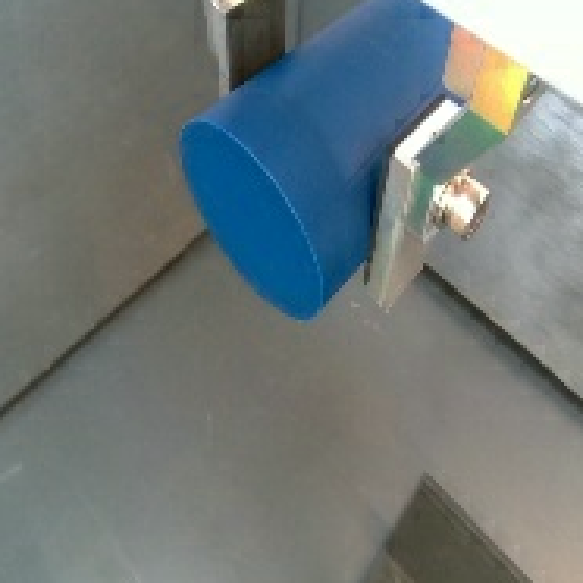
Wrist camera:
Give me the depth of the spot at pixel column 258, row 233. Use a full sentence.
Seen from the camera, the spot at pixel column 258, row 233 lies at a depth of 130 mm.

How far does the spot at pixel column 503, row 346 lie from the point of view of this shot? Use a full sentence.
Relative to the camera, the spot at pixel column 503, row 346 sits at a depth of 350 mm.

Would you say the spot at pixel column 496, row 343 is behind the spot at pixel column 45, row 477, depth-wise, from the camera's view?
yes

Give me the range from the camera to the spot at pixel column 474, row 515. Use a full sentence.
The camera is separated from the spot at pixel column 474, row 515 by 291 mm.

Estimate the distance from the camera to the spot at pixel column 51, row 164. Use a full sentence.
The distance between the camera and the spot at pixel column 51, row 164 comes out to 306 mm.

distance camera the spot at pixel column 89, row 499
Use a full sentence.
The distance between the lens and the spot at pixel column 89, row 499 is 280 mm.

